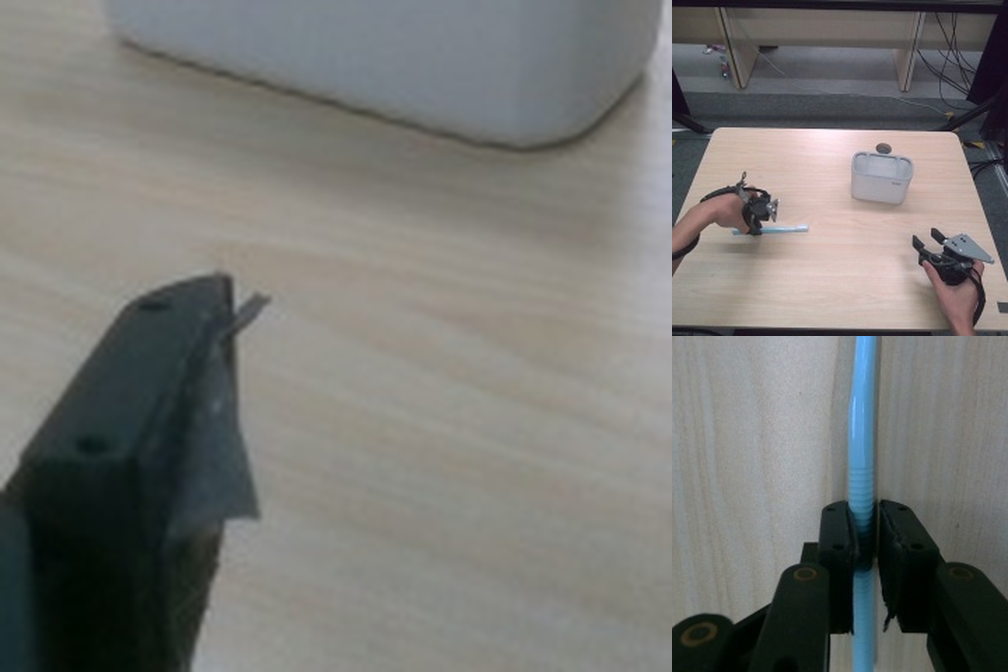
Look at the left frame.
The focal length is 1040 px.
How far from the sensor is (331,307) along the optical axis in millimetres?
198

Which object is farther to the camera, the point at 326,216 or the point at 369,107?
the point at 369,107

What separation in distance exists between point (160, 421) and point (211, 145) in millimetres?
179

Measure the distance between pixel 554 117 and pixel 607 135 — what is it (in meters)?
0.019

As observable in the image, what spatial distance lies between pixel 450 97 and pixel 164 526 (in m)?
0.172

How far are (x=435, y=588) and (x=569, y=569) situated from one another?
20 mm

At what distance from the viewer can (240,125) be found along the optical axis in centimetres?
25.1

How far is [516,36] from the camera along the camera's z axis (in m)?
0.209

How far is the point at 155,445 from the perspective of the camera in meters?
0.073

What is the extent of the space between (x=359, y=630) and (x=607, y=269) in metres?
0.091

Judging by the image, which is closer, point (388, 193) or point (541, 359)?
point (541, 359)

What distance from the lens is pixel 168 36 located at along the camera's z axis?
10.60 inches

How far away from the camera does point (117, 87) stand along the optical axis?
0.270m

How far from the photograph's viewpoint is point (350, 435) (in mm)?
174

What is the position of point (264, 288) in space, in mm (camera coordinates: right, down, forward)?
(-14, -10, 204)

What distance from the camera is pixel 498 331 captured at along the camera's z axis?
189 millimetres

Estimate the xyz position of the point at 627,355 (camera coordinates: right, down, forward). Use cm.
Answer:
(5.2, 0.3, 18.2)

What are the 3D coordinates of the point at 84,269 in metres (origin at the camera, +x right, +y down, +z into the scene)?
(-0.051, -0.014, 0.214)

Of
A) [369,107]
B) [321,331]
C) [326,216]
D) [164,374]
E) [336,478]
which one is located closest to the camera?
[164,374]

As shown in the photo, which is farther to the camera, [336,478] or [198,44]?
[198,44]

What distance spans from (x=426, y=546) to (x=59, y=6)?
22.3 centimetres

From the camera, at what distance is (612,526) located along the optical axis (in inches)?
6.13

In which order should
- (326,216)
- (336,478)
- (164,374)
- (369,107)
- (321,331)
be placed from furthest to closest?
(369,107), (326,216), (321,331), (336,478), (164,374)
